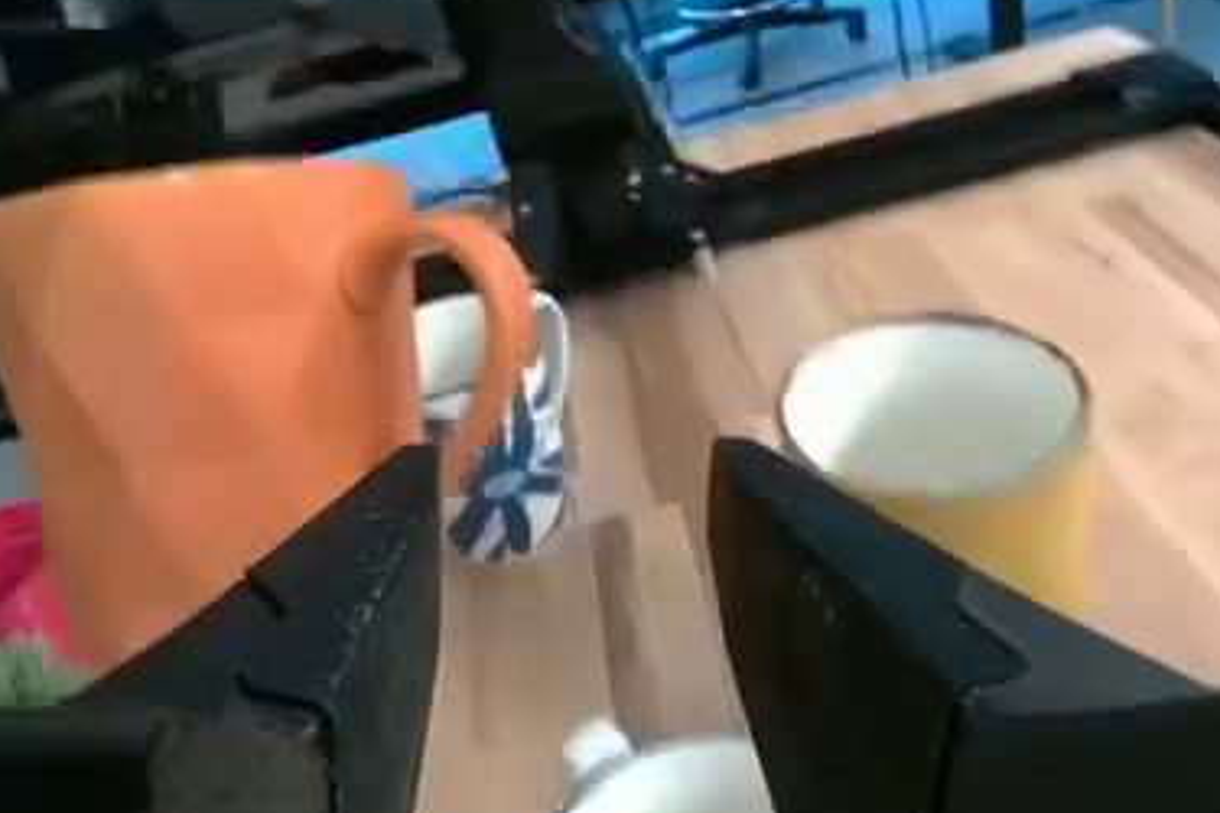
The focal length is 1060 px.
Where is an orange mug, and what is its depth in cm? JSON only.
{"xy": [193, 287], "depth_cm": 17.8}
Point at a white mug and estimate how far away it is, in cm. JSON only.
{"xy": [512, 502], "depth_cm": 47.4}
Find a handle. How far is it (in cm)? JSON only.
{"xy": [463, 235], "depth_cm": 18.9}
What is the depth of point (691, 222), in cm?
67.9
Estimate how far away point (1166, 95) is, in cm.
65.4
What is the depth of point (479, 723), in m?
0.42
